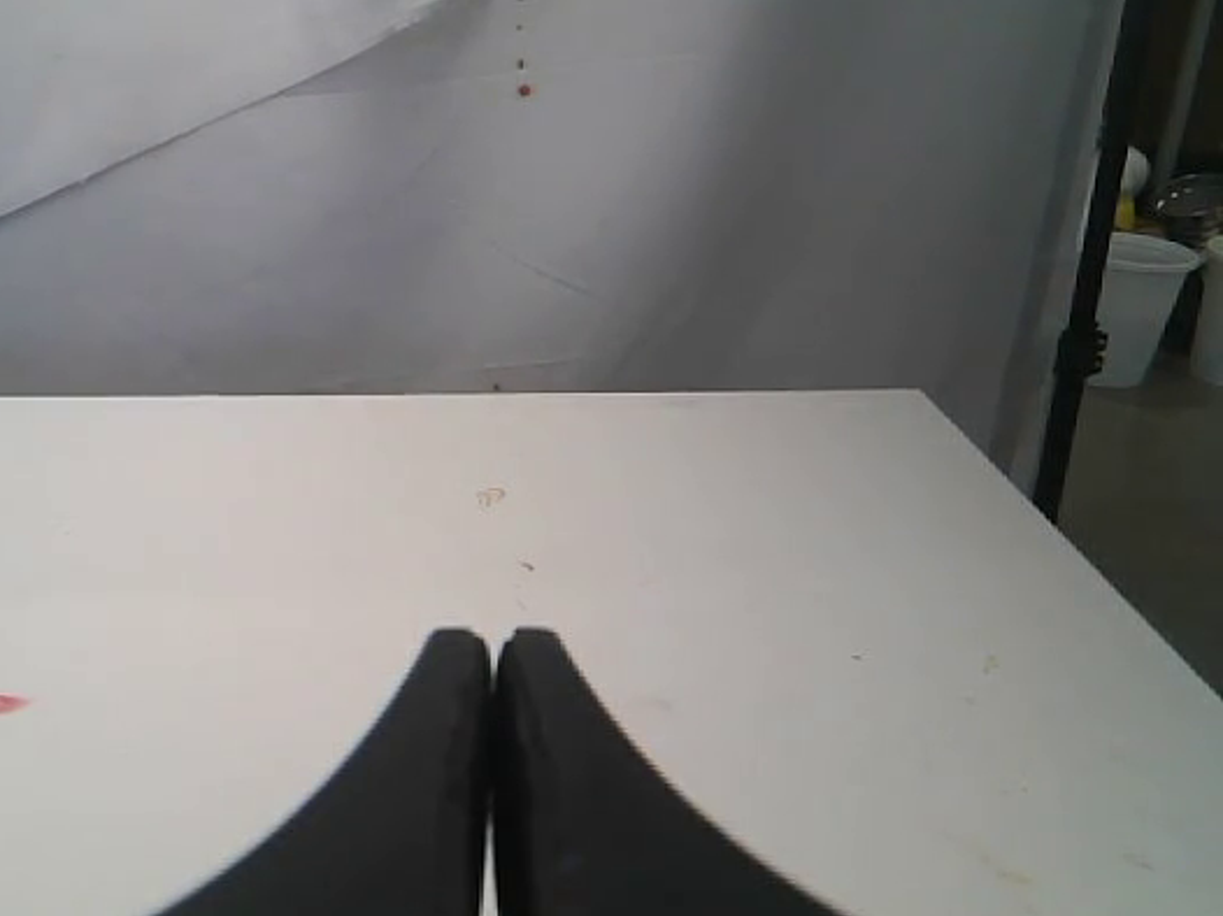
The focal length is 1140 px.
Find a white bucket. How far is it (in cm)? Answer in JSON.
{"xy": [1147, 266], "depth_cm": 261.8}
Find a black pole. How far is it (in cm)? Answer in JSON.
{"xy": [1080, 347], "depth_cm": 95.4}
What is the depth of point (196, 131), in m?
0.912
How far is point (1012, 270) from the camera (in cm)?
99.7
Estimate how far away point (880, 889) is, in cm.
36.5
